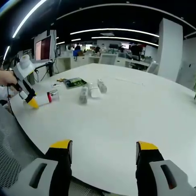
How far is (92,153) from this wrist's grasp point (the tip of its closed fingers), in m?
0.07

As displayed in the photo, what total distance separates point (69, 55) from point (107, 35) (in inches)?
131.42

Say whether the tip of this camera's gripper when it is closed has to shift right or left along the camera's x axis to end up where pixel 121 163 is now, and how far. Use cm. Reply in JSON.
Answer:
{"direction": "right", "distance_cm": 3.3}

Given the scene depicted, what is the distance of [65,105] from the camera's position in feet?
1.01

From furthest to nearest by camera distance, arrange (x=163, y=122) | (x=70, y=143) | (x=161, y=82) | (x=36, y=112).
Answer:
1. (x=161, y=82)
2. (x=36, y=112)
3. (x=163, y=122)
4. (x=70, y=143)

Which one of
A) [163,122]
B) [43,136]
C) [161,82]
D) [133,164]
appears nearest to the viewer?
[133,164]

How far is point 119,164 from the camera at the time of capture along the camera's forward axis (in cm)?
13.5

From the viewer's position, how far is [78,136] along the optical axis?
0.650ft

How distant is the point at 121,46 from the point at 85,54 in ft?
9.65

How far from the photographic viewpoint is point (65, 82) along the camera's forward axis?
50.7 cm

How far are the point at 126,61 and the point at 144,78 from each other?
1818mm

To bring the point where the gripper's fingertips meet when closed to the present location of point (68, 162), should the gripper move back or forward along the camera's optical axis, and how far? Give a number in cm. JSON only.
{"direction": "back", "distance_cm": 6.1}

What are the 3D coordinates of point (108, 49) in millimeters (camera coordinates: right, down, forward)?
(687, -3198, 5011)

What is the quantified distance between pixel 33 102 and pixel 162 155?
17.42 inches

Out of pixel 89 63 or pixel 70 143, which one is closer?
pixel 70 143

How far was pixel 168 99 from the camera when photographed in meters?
0.38

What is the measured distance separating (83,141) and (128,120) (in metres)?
0.15

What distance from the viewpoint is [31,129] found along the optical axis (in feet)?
0.64

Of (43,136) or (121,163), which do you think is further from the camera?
(43,136)

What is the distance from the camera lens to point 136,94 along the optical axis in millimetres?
405

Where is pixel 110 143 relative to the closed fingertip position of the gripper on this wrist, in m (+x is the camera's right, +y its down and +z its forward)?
(0.013, 0.048, 0.058)

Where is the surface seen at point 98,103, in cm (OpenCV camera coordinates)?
(0.1, 2.1, 32.8)

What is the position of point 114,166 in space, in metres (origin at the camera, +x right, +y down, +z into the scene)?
(0.032, 0.140, 0.132)

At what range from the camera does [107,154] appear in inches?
6.21

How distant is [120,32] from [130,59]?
3.19m

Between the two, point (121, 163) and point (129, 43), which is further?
point (129, 43)

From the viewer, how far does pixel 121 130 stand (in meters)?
0.22
